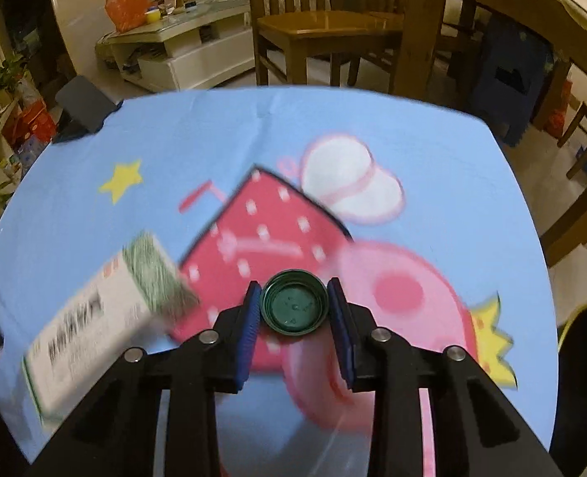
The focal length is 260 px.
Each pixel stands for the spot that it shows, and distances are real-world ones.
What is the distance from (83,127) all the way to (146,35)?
103.2cm

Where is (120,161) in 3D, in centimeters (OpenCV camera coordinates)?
(-15.7, -6.7, 18.5)

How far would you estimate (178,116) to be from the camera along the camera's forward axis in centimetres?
21.1

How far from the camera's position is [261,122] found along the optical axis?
18.6cm

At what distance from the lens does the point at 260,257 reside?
0.130 m

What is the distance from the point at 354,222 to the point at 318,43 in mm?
566

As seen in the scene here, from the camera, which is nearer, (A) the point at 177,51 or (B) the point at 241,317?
(B) the point at 241,317

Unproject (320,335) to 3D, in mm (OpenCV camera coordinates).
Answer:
(12, 44, 109)

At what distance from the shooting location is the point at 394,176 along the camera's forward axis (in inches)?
6.08

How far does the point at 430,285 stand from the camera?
0.119 m

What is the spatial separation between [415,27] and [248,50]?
99.2 cm

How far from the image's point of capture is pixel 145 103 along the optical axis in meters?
0.240

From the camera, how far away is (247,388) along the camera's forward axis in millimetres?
97

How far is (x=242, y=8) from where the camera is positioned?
85.6 centimetres

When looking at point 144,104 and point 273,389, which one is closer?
point 273,389

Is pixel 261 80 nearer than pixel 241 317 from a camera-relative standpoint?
No

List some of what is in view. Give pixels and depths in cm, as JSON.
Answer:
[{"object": "green bottle cap", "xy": [294, 308], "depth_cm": 11.4}]

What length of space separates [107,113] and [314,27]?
525 millimetres
